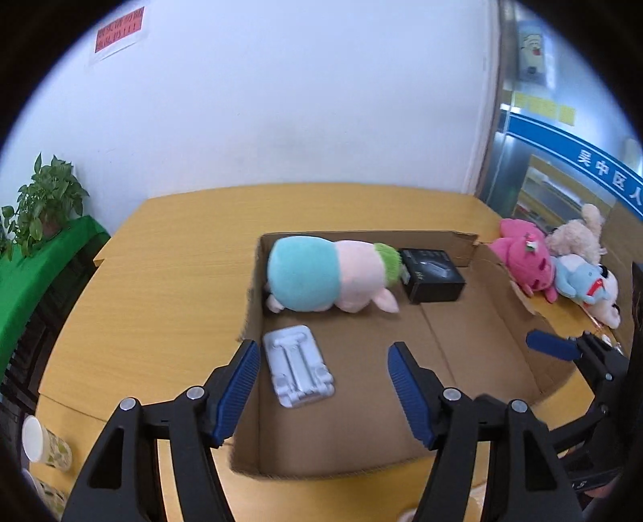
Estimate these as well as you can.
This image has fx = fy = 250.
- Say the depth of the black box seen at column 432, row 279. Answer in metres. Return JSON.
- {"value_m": 0.373}
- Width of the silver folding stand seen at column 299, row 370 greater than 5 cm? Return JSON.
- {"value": true}
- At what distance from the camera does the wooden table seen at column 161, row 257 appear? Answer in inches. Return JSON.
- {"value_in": 18.4}
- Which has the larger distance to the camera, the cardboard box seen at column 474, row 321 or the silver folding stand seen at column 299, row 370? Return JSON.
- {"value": "cardboard box"}
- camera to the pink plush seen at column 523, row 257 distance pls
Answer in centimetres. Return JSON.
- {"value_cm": 41.3}
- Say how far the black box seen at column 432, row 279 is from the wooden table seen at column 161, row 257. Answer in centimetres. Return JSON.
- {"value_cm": 54.6}
